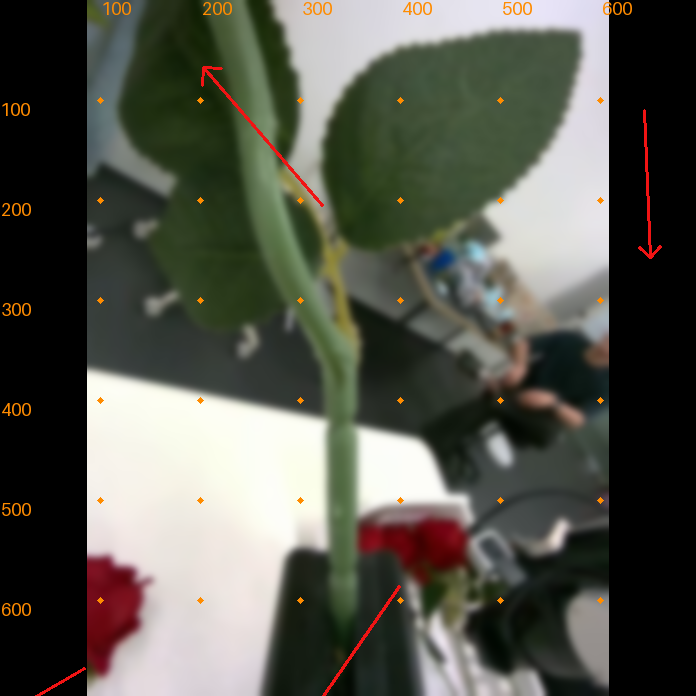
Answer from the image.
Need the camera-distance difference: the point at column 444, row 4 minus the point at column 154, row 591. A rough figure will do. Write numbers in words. Four feet
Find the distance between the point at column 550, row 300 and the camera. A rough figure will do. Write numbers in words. Eleven feet
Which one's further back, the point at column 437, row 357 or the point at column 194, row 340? The point at column 437, row 357
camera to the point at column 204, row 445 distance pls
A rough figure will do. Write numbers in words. Two feet
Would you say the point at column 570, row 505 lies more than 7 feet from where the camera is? Yep
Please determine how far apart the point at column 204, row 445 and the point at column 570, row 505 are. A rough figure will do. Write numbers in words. Fourteen feet
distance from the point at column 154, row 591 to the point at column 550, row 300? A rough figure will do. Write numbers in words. Twelve feet
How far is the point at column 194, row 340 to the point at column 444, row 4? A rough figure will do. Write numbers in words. Five feet
